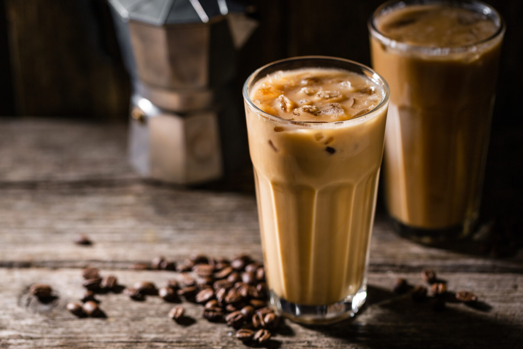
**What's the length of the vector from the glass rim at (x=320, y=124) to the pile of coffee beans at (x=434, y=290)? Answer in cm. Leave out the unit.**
15.9

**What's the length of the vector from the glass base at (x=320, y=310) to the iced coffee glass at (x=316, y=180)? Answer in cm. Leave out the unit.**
9.7

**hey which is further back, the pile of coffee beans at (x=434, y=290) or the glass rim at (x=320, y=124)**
pile of coffee beans

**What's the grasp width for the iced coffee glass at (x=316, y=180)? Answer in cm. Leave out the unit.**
7.2

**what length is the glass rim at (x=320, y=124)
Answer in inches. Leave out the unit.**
3.3

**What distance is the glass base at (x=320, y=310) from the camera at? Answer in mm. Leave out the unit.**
548

